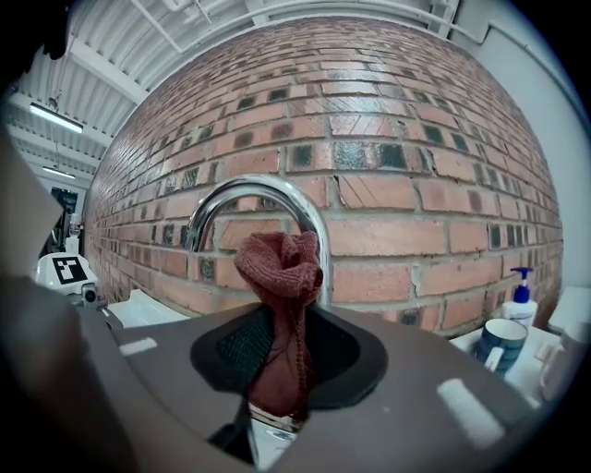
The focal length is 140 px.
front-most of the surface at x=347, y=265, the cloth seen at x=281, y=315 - The cloth seen at x=281, y=315.
